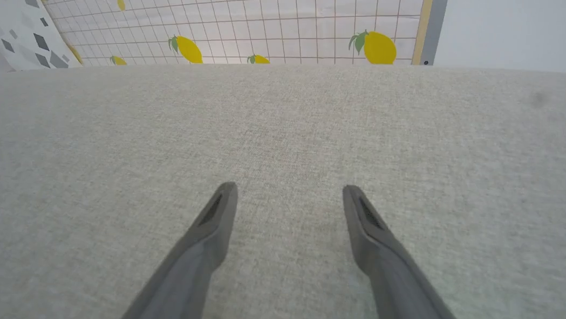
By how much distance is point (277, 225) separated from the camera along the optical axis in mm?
117

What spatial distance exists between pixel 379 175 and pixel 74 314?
0.14 meters

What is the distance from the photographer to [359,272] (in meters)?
0.10

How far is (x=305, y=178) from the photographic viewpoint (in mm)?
136

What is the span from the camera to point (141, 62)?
98.1cm

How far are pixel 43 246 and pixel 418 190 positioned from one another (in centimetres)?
17.9

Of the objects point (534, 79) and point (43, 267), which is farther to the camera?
point (534, 79)

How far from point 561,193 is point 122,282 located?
0.20 meters

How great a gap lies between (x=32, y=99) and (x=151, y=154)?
210 millimetres

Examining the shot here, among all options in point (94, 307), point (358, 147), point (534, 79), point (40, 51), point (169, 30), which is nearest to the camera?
point (94, 307)

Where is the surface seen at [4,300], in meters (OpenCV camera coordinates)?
(-0.112, 0.057, 0.099)

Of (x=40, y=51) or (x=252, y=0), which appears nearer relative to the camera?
(x=252, y=0)

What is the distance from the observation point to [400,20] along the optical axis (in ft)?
2.08

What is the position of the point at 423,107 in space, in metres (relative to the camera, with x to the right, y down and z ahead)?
(0.095, -0.035, 0.180)

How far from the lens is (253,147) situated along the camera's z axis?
160 mm

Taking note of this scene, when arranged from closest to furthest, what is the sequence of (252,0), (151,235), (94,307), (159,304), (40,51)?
(159,304)
(94,307)
(151,235)
(252,0)
(40,51)

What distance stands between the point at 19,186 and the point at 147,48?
92.6cm

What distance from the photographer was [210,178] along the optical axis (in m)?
0.14

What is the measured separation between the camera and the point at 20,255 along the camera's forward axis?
4.61 inches

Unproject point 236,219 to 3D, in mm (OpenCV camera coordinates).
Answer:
(-21, 27, 120)

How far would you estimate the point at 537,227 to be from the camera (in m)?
0.11

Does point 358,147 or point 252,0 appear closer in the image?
point 358,147

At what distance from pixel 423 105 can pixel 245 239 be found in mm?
150
